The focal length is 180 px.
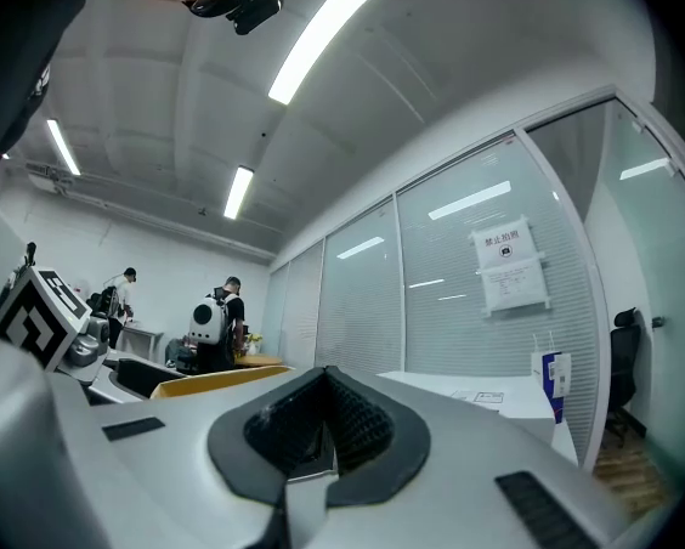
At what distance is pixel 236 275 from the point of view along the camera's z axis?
346.7 cm

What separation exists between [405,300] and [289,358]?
1773 millimetres

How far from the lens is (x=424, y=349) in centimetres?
102.0

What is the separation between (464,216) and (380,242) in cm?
68.9

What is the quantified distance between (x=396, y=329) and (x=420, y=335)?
18.1 centimetres

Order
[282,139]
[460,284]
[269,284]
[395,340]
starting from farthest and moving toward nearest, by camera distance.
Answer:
[269,284] → [282,139] → [395,340] → [460,284]

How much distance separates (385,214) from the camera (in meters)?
1.587

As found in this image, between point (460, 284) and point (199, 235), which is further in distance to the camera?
point (199, 235)

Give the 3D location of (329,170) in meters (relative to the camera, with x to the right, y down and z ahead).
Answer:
(-0.181, -1.648, 2.694)

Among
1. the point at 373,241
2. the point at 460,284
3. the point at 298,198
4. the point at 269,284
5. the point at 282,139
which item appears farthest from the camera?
the point at 269,284

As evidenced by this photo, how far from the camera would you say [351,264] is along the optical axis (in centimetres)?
178.1

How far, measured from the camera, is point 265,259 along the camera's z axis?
13.038 feet

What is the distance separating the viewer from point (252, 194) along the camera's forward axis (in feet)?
10.233

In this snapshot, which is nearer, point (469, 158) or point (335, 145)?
point (469, 158)

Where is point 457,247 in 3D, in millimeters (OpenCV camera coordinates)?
(698, -166, 1032)

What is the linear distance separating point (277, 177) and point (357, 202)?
1.744m

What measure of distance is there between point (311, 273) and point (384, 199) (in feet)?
4.169

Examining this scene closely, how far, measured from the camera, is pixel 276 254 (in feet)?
12.425

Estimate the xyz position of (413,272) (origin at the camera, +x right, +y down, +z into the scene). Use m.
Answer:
(0.487, -0.013, 1.231)

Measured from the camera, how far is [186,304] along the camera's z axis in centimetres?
270.8

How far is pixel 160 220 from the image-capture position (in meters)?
2.367

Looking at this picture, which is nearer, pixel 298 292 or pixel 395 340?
pixel 395 340

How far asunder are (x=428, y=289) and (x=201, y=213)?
3.342 metres
